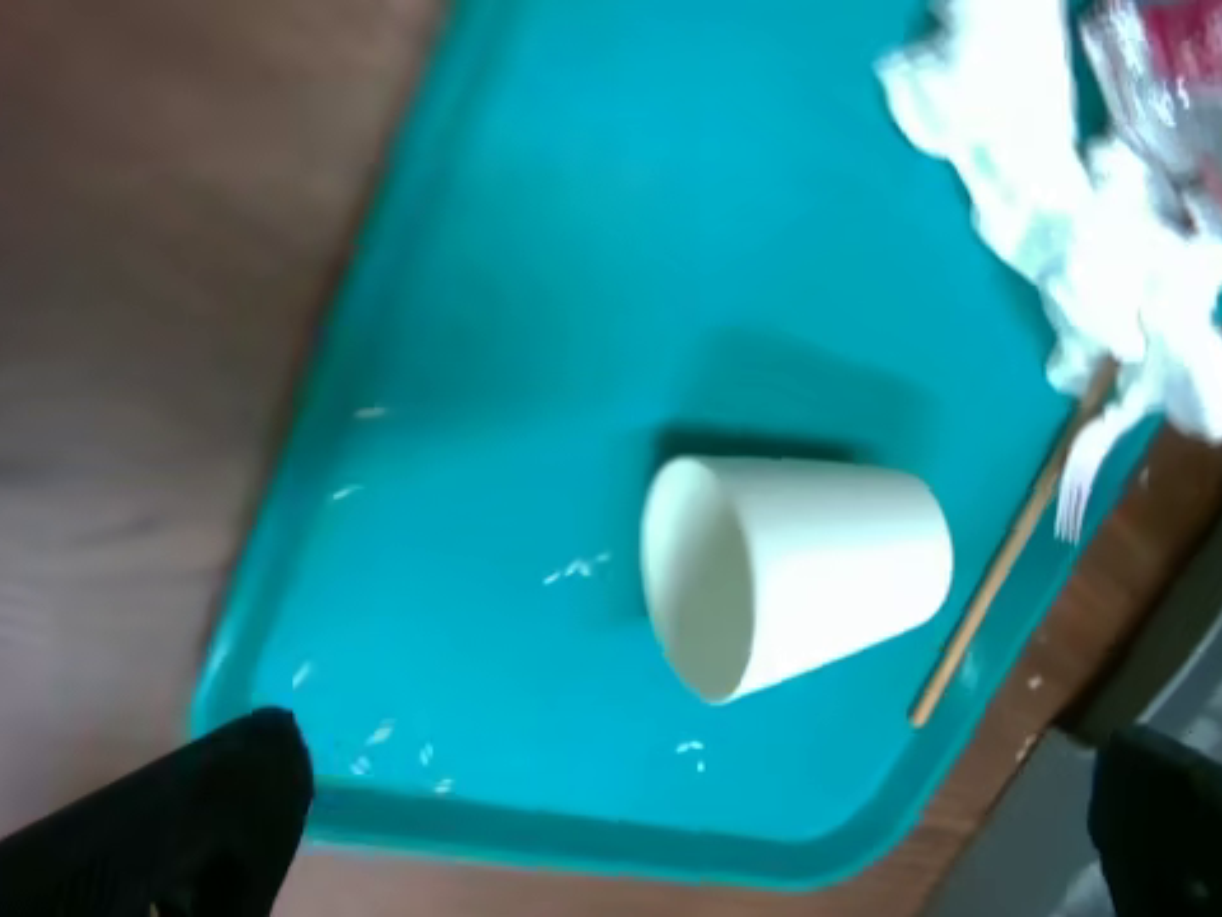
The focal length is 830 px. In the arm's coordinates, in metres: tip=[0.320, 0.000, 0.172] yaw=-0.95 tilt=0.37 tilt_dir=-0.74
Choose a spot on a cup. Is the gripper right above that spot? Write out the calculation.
Cup: pixel (798, 551)
Where the gripper would land: (490, 366)
Gap right in the picture ≈ 0.073 m
Gap up in the picture ≈ -0.044 m
Picture right, in the arm's axes = (cos(yaw), sin(yaw)) = (cos(-0.95), sin(-0.95)) = (0.582, -0.813)
Picture up, in the arm's axes = (-sin(yaw), cos(yaw)) = (0.813, 0.582)
Move = gap right × picture right + gap up × picture up = 0.073 × (0.582, -0.813) + (-0.044) × (0.813, 0.582) = (0.007, -0.085) m
Goal = tip + move = (0.320, 0.000) + (0.007, -0.085) = (0.327, -0.085) m
Distance to move = √(0.007² + (-0.085)²) = 0.085 m
Lined up (within 0.02 m)? 0.085 ≥ 0.02, so no
